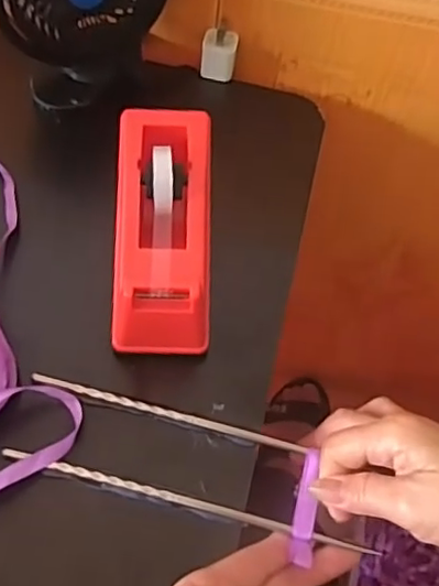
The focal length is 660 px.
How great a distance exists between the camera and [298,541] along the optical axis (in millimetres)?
367

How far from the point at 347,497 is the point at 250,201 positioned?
8.91 inches

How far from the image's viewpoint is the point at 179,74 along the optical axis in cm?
56.7

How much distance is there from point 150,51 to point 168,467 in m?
0.35

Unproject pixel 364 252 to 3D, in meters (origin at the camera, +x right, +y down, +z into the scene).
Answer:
(0.164, -0.044, 0.765)

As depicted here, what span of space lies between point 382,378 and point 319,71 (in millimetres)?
558

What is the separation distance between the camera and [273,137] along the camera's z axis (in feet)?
1.73

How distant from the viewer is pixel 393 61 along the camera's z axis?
1.786 feet

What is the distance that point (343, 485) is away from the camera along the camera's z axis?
365mm

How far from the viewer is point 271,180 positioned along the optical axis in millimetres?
507

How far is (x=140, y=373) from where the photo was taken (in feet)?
1.39

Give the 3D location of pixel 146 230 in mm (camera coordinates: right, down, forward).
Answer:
(-45, -37, 404)

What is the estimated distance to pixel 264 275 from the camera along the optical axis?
0.46 metres

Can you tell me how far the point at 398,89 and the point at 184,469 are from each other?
1.207 feet

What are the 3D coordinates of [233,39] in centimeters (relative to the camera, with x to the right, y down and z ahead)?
(1.0, -20.1, 54.0)

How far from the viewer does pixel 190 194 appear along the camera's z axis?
0.41m

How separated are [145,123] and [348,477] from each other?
0.25 m

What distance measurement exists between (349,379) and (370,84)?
54.5 cm
